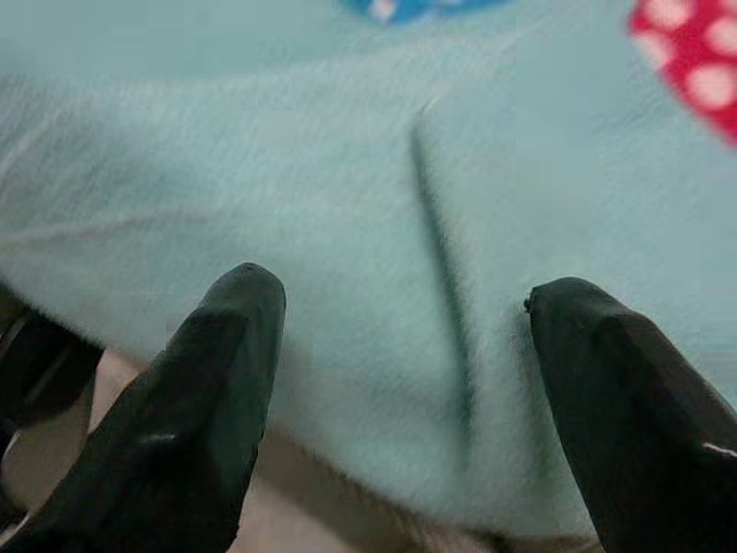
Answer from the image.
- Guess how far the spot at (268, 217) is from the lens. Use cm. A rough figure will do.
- 13 centimetres
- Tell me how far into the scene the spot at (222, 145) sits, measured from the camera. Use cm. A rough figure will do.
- 13 centimetres
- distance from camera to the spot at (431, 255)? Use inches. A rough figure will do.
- 5 inches
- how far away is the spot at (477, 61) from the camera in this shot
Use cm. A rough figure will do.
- 15 centimetres
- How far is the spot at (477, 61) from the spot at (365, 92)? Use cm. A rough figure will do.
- 4 centimetres
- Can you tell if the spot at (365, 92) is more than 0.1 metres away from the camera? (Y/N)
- Y
